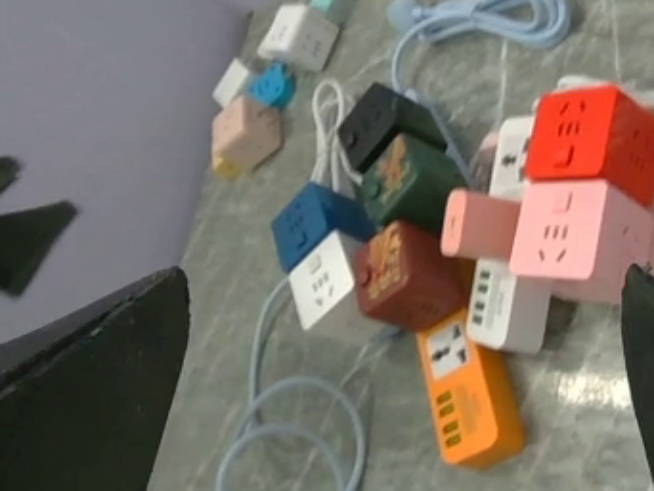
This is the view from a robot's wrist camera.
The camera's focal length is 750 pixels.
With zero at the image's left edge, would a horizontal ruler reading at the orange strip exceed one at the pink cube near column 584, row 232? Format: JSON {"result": "no"}
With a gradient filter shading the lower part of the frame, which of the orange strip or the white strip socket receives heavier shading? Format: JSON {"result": "the orange strip"}
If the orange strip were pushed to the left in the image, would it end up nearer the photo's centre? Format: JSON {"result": "yes"}
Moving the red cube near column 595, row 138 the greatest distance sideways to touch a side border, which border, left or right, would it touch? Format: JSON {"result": "left"}
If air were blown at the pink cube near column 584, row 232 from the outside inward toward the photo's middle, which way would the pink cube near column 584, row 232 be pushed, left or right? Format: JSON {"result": "left"}
